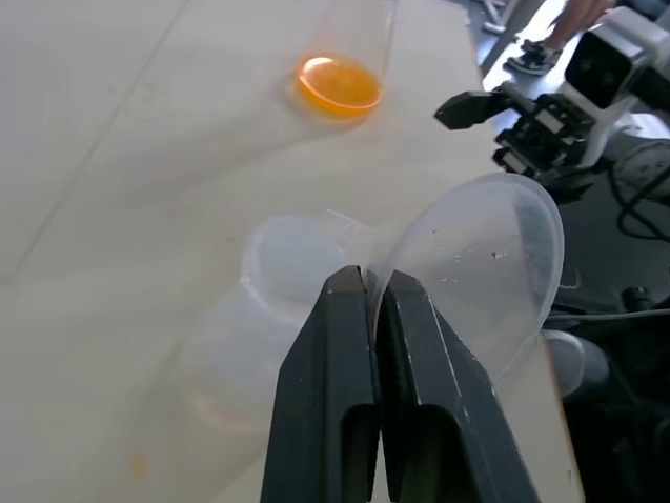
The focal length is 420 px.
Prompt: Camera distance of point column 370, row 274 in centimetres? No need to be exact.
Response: Its depth is about 9 centimeters.

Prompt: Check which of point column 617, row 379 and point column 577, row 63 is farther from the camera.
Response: Point column 617, row 379 is farther.

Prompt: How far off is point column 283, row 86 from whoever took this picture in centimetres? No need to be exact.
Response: Roughly 41 centimeters from the viewpoint.

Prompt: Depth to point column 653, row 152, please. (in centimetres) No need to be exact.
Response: It's roughly 37 centimeters from the lens.

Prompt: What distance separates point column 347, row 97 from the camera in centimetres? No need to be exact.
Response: Around 43 centimeters.

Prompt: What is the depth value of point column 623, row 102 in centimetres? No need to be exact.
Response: It's roughly 27 centimeters from the lens.

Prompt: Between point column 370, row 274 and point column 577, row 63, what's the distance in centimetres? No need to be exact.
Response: Straight line: 27 centimeters.

